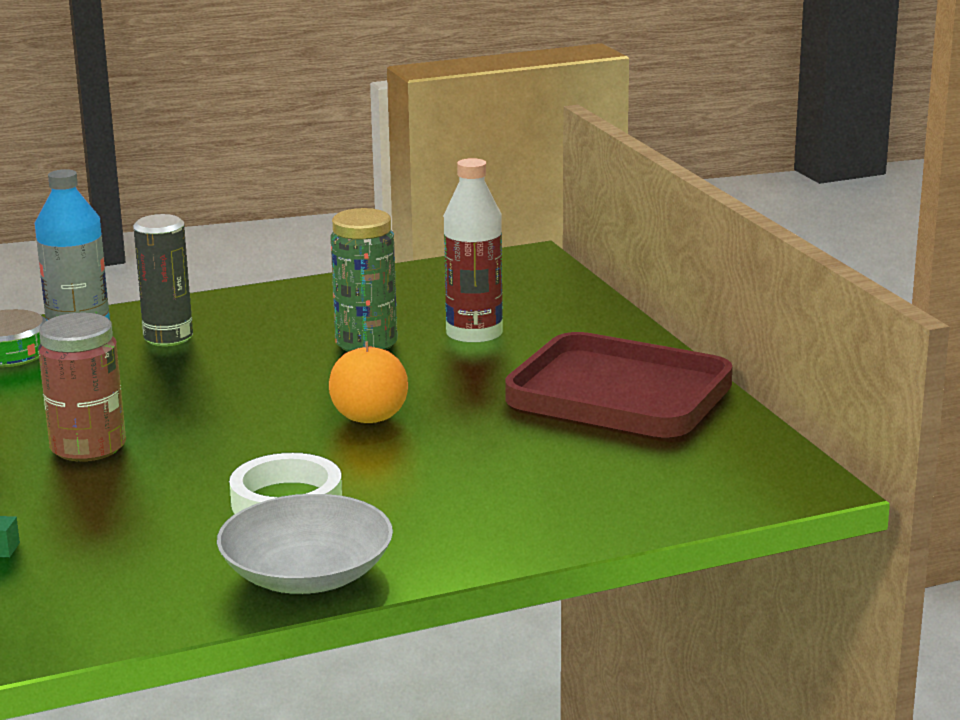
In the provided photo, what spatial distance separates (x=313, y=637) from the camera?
146.4cm

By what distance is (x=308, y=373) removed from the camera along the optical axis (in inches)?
75.19

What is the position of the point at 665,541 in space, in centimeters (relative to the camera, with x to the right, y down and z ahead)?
(15.8, 15.4, 157.1)

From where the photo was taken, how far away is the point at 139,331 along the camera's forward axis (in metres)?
2.022

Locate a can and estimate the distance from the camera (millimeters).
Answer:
(163, 279), 1948 millimeters

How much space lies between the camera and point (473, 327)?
1.974 metres

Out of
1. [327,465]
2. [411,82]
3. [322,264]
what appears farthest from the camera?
[322,264]

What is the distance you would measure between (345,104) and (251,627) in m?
3.399

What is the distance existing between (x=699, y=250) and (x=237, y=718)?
116.1 centimetres

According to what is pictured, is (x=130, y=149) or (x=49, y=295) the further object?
(x=130, y=149)

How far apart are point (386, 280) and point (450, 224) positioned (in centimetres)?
9.0

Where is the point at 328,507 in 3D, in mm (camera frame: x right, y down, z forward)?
(-129, 126, 1579)

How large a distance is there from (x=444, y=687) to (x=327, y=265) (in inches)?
73.55

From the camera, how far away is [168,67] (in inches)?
180.61

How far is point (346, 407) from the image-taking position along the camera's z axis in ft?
5.803

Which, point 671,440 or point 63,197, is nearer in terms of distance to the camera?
point 671,440

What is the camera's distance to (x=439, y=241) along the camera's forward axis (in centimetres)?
361.8

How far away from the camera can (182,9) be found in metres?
4.541
